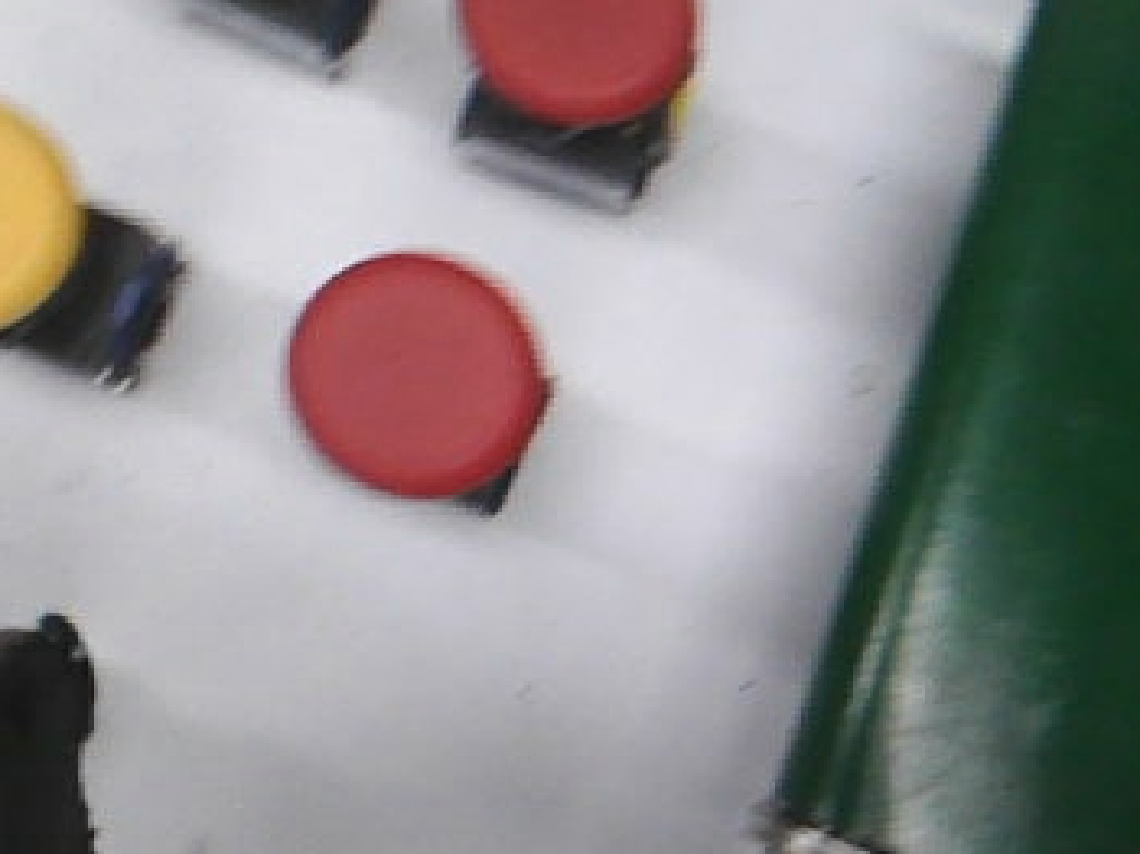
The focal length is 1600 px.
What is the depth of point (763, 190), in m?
0.323
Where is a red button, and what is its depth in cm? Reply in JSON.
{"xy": [578, 1], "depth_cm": 24.9}
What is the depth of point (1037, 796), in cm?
24.3
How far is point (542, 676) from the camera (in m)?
0.307
